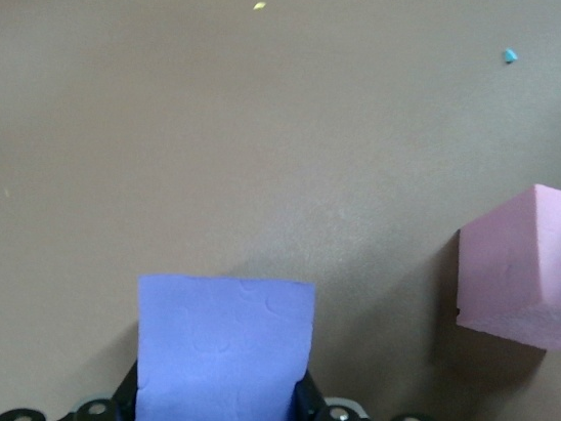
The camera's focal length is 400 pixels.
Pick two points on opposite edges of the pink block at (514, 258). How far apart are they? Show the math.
Physical size: about 7.9 cm
Endpoints: (514, 198), (514, 339)
Size in the image = 339 - 198 = 141 px
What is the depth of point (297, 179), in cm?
24.2
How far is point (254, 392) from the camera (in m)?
0.128
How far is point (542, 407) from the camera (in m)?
0.219
